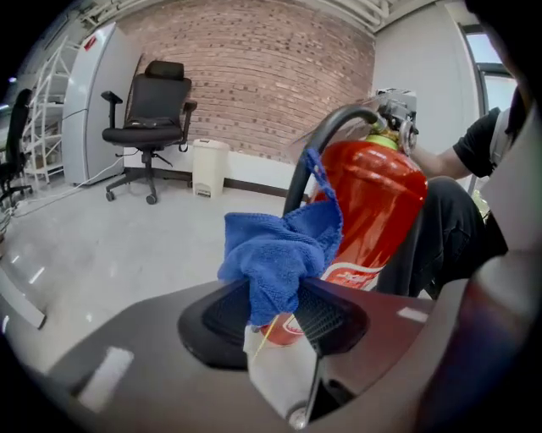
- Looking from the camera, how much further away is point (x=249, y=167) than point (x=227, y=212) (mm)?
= 421
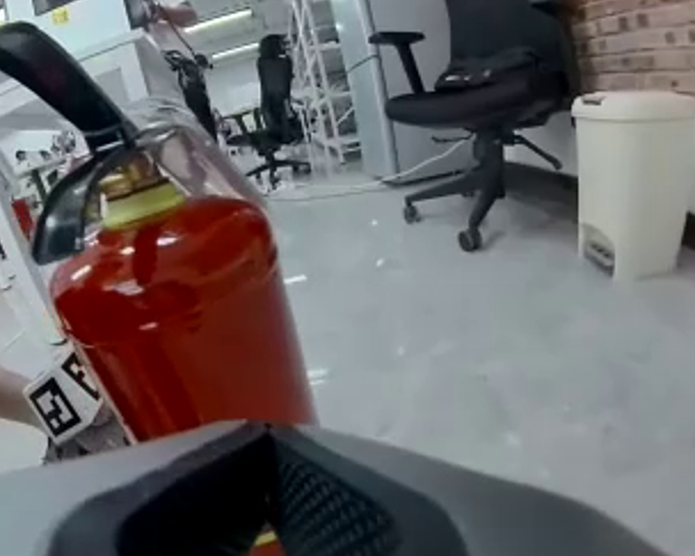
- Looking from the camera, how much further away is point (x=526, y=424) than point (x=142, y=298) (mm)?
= 357
